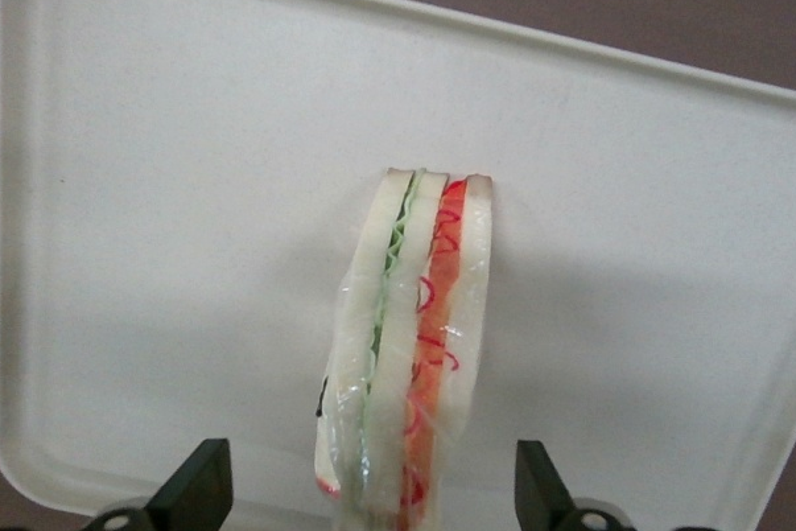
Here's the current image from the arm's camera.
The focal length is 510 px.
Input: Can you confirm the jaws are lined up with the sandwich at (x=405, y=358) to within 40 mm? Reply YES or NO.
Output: YES
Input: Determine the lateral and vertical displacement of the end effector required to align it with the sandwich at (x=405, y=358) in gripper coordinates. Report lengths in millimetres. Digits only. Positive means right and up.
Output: 9, 29
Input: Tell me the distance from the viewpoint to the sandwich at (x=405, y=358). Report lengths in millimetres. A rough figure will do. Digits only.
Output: 164
